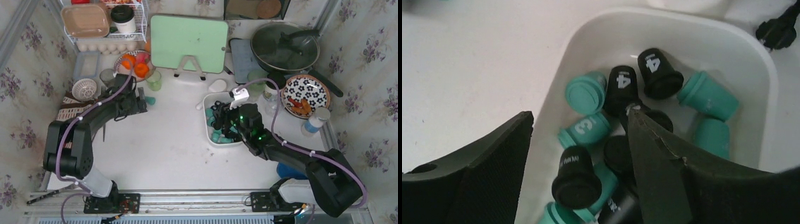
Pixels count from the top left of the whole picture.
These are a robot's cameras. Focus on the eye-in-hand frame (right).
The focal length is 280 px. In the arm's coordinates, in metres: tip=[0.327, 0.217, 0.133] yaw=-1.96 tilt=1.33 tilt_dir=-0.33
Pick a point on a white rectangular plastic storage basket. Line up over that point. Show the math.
White rectangular plastic storage basket: at (669, 16)
Where the gripper would land: (599, 154)
Offset right in the image ≈ 0.068 m
Offset up in the image ≈ 0.100 m
Image right, in the arm's axes = (cos(yaw), sin(yaw)) = (cos(-1.96), sin(-1.96)) = (-0.379, -0.925)
Image up, in the arm's axes = (-sin(yaw), cos(yaw)) = (0.925, -0.379)
Move = offset right * image right + offset up * image up = 0.068 * (-0.379, -0.925) + 0.100 * (0.925, -0.379) = (0.067, -0.101) m
Target = tip + move = (0.327, 0.217) + (0.067, -0.101) = (0.394, 0.116) m
Distance to move = sqrt(0.067^2 + (-0.101)^2) = 0.121 m
Lined up to begin with (within 0.02 m)? 0.121 >= 0.02, so no
